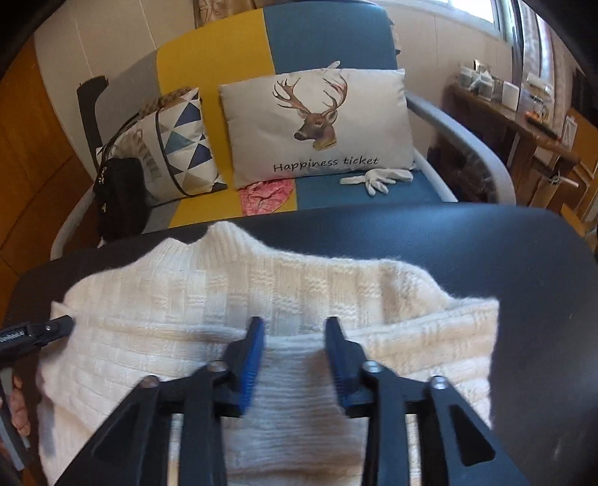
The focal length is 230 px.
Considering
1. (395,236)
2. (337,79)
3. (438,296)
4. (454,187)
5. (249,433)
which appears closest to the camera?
(249,433)

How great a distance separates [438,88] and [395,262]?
3.525 feet

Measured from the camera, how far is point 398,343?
0.398 feet

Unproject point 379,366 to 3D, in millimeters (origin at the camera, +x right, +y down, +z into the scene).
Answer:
(32, 39, 77)

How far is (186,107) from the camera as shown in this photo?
468 mm

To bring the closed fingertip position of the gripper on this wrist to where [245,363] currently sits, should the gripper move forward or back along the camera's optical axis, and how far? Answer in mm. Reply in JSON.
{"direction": "back", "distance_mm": 47}

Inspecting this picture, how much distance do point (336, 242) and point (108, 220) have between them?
2.337 feet

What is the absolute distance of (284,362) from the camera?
12.7 centimetres

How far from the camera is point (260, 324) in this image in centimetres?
11.4

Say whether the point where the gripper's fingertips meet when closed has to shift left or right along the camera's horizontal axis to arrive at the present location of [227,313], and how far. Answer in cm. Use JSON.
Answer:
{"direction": "left", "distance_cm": 5.2}

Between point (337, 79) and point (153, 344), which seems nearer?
point (153, 344)

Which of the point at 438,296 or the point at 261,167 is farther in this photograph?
the point at 261,167

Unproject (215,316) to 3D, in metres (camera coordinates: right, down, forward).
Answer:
(-0.062, 0.043, 0.171)

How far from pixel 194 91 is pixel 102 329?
61.7 cm

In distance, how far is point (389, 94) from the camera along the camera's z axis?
43.4 centimetres

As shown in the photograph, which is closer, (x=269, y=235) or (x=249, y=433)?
(x=249, y=433)

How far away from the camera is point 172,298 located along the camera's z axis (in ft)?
0.598

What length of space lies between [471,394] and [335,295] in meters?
0.119

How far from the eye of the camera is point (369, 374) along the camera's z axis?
0.073 metres

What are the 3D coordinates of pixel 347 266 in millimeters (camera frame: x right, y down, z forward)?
(40, 3, 170)

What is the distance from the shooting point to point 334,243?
8.33 inches

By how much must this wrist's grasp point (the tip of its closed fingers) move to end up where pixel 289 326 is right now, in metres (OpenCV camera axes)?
(-0.004, 0.008, 0.029)

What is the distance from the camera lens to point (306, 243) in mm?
217

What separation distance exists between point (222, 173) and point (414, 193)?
1.798 feet

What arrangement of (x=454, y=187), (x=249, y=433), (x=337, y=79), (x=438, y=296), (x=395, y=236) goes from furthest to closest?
(x=454, y=187) > (x=337, y=79) > (x=395, y=236) > (x=438, y=296) > (x=249, y=433)

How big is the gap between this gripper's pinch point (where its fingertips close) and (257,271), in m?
0.064

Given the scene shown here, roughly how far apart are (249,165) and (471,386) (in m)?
0.617
